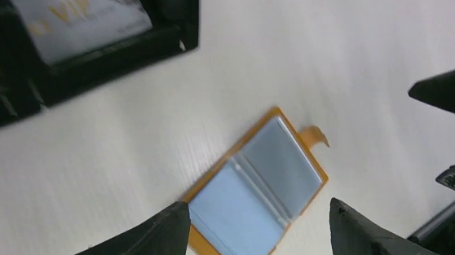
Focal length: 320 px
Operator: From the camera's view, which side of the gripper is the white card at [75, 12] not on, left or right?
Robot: Right.
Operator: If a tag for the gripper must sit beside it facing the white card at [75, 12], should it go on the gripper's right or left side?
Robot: Left.
